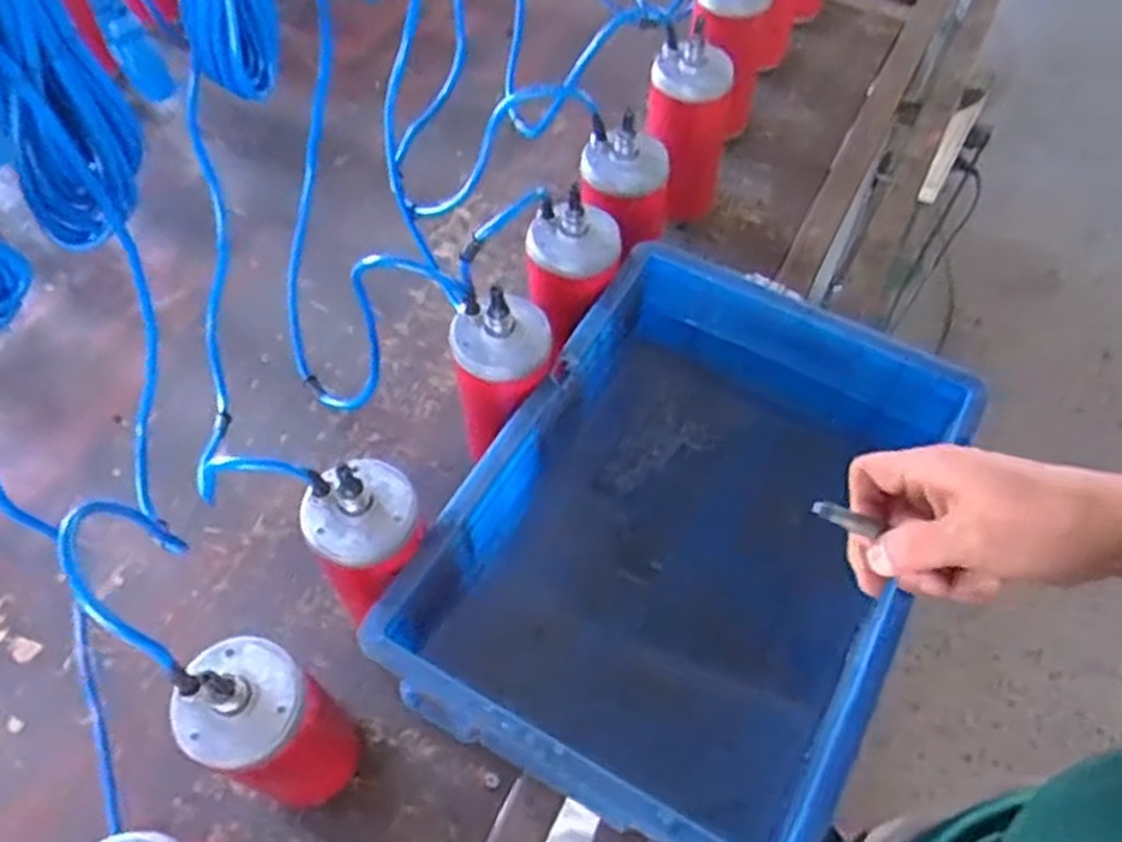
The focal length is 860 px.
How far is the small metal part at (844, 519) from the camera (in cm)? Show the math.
Edge pixels: (812, 504), (882, 534)
Physical size ≈ 4.3 cm
Apparent size = √((882 - 812)² + (534 - 504)²) = 76 px
Distance = focal length · physical size / apparent size = 860 · 4.3 / 76 = 48.7 cm
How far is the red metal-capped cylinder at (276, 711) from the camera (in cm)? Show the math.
Edge pixels: (192, 659), (332, 799)
Physical size ≈ 12.8 cm
Apparent size = √((332 - 192)² + (799 - 659)²) = 198 px
Distance = focal length · physical size / apparent size = 860 · 12.8 / 198 = 55.6 cm
